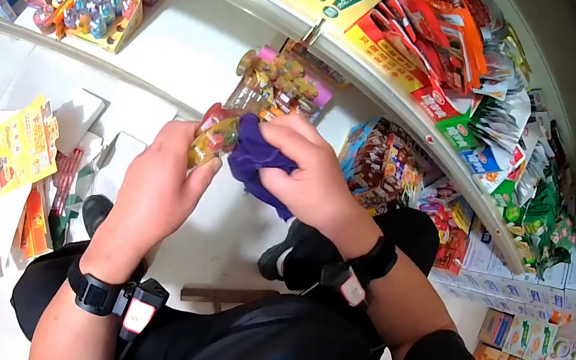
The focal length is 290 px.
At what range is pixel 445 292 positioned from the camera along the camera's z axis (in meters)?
1.283

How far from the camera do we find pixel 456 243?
0.901 m

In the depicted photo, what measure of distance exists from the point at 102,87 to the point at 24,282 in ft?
2.291

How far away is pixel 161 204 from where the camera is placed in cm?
23.6

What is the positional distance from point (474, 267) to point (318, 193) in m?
0.929

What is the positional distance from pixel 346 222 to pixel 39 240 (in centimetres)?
77.7

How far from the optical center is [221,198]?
0.834 metres

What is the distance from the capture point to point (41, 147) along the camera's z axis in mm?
522

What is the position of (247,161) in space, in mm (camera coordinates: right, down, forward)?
(-40, -19, 291)

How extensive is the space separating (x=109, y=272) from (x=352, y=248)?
0.245 metres

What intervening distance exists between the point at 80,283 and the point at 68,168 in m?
0.621

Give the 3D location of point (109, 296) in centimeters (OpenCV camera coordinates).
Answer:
(-16.2, 10.5, 21.0)

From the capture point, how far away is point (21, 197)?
49.9cm

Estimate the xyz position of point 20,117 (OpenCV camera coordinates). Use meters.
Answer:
(-0.693, -0.205, 0.507)

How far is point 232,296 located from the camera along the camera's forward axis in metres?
0.798

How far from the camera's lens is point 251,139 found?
27.7 cm

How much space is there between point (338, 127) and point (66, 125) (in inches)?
31.04

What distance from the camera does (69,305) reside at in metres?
0.196
